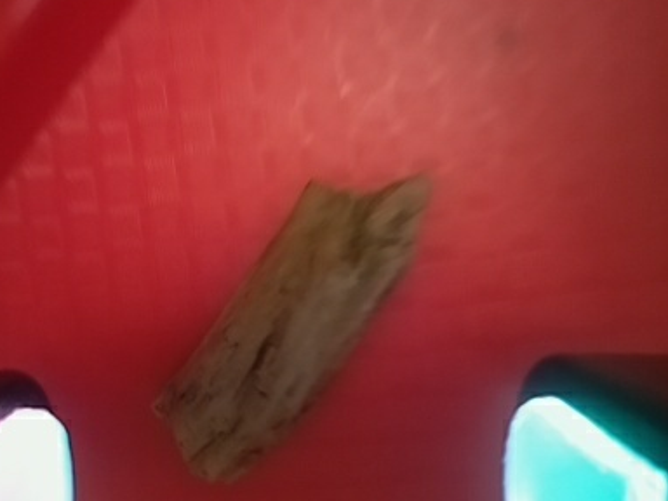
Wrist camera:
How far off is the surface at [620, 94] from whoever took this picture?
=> 106 millimeters
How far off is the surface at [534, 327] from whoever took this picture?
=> 112 millimeters
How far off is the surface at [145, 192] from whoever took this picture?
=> 107 millimeters
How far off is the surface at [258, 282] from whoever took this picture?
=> 106 millimeters
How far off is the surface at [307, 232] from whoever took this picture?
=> 104 millimeters
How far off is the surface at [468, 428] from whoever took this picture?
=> 114 millimeters
